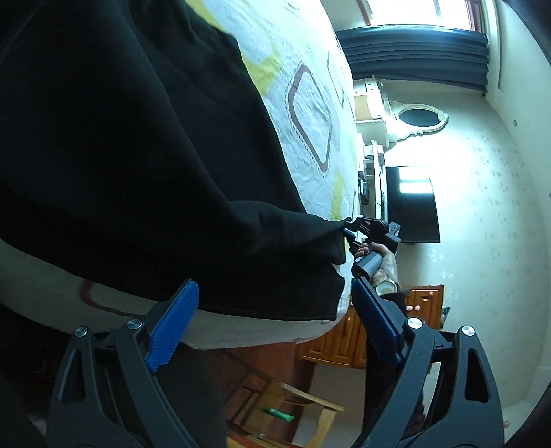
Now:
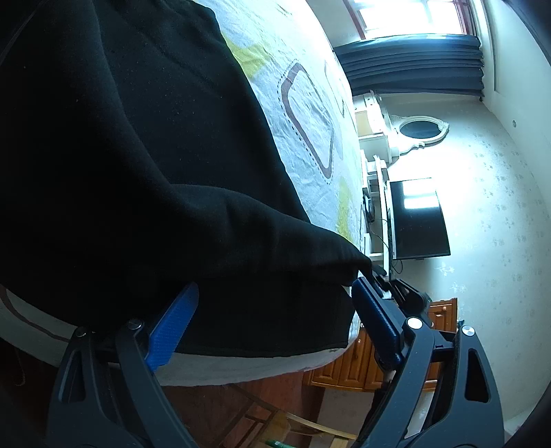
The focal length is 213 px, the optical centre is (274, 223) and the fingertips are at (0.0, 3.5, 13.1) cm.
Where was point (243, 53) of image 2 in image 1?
[258, 70]
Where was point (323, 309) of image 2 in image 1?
[315, 285]
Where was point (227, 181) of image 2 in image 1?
[251, 192]
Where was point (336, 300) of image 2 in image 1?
[326, 276]
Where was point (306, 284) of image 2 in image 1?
[302, 264]
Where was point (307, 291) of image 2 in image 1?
[303, 269]
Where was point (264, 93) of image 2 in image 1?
[274, 105]
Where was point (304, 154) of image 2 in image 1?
[305, 155]
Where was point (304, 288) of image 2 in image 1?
[301, 267]
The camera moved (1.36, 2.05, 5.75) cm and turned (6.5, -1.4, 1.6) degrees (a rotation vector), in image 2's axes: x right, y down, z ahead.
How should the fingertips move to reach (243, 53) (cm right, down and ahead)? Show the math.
Match in image 1: (258, 70)
Lens distortion: too large to triangulate
Estimated depth: about 17.1 cm
Right of the camera: about -3.4 cm
Down from the camera: about -18.0 cm
From the fingertips = (right, down, depth) - fingertips = (-3.4, -18.0, 17.1) - (0.0, 3.5, 13.1) = (-3.4, -21.5, 4.0) cm
Is that point where the fingertips would close? no
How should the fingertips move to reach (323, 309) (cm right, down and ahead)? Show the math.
Match in image 1: (315, 285)
Lens distortion: small
Corrected for the turn = (315, 285) rotated by (-6.5, 1.4, -1.6) degrees = (324, 311)
Shift in y = 311 - 309 = 2 px, too small to triangulate
Estimated depth: about 25.4 cm
Right of the camera: about 6.3 cm
Down from the camera: about 11.2 cm
From the fingertips = (right, down, depth) - fingertips = (6.3, 11.2, 25.4) - (0.0, 3.5, 13.1) = (6.3, 7.7, 12.3) cm
Is that point where the fingertips would close? no
